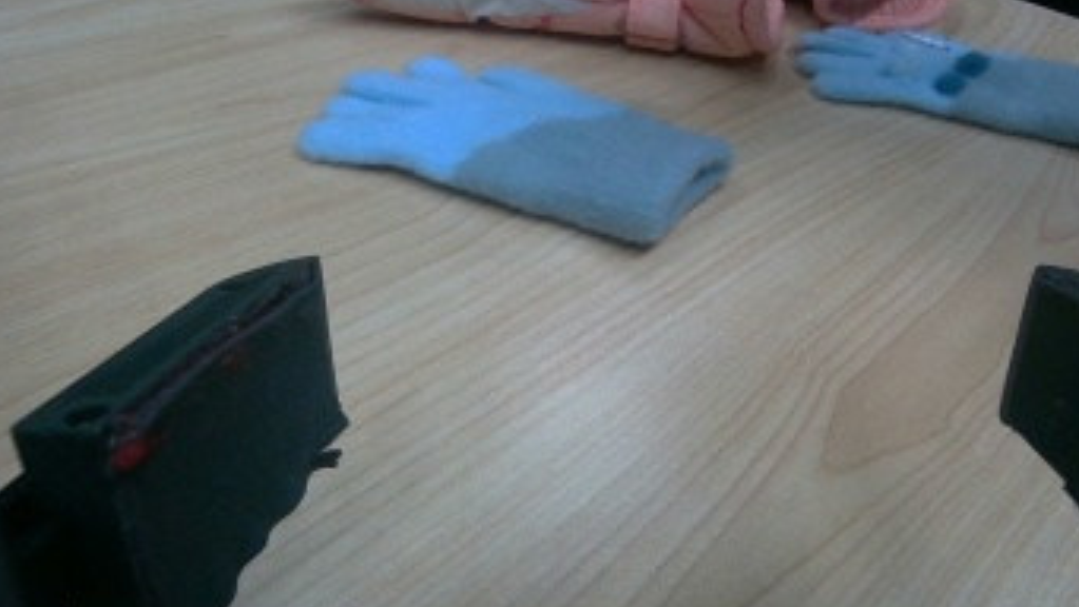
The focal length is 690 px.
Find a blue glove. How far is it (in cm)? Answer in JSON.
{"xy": [507, 137], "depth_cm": 21.7}
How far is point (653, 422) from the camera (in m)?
0.153
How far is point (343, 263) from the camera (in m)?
0.183
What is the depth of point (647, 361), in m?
0.166
